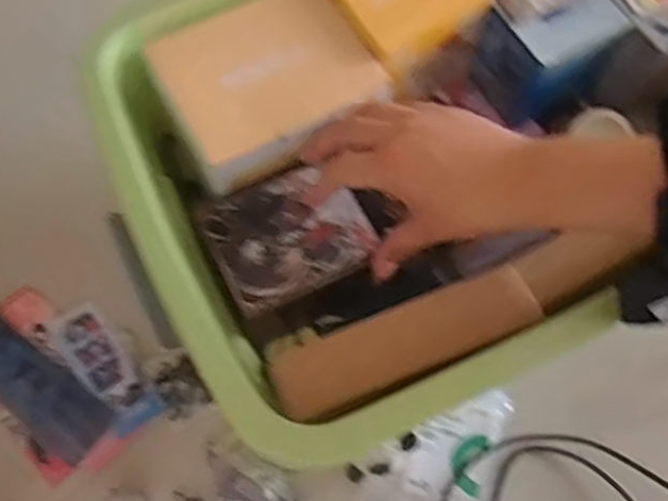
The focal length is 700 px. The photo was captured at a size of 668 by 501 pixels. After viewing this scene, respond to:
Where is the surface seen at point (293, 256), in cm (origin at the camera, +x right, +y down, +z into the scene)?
(-2.7, 0.4, 46.0)

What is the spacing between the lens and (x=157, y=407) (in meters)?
0.639

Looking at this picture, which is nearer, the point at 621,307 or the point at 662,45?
the point at 621,307

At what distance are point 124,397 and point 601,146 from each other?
0.469 m

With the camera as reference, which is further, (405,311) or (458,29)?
(458,29)

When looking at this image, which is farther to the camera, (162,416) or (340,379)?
(162,416)

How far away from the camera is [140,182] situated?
0.436 metres

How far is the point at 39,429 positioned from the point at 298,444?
36.1cm

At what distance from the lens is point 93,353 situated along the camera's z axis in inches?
25.86

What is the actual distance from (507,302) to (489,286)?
1.4 centimetres

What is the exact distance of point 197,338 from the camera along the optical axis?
15.45 inches

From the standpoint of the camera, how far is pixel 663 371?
67.4cm

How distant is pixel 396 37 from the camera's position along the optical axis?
1.557 feet

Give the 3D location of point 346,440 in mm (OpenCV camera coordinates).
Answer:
(6, 104, 382)

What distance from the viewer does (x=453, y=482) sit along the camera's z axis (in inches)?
24.18

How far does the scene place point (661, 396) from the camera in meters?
0.677

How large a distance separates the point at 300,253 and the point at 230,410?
12.5 centimetres

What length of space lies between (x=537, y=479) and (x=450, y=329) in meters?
0.282

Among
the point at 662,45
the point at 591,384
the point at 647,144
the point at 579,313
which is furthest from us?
the point at 591,384

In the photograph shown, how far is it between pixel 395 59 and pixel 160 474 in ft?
1.338

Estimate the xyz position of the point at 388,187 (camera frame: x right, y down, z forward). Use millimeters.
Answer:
(32, -37, 419)

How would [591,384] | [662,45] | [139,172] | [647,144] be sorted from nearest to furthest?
[647,144]
[139,172]
[662,45]
[591,384]

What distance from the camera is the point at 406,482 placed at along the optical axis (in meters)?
0.609
